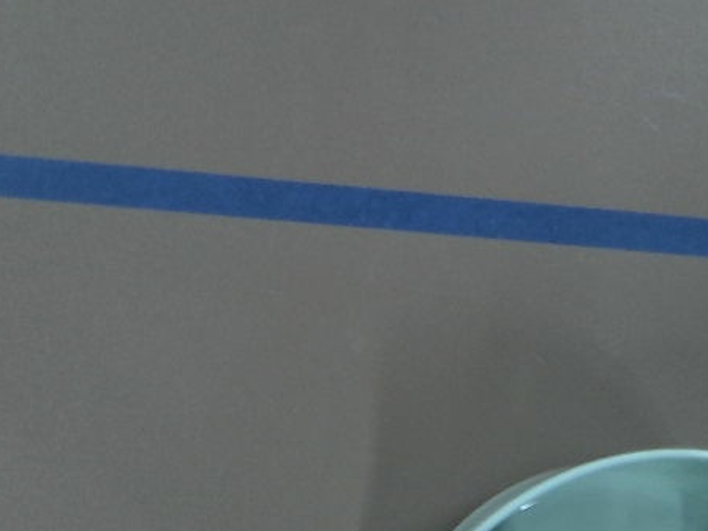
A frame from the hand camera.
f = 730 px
* **camera depth of the point at column 670, row 267:** 19 centimeters.
* **camera depth of the point at column 233, row 263:** 18 centimeters.
* **camera depth of the point at column 266, row 348:** 18 centimeters.
* **camera depth of the point at column 307, row 413:** 18 centimeters.
* **camera depth of the point at column 672, row 198:** 19 centimeters.
* **camera depth of the point at column 24, row 271:** 18 centimeters.
* **depth to the point at column 40, row 340:** 18 centimeters.
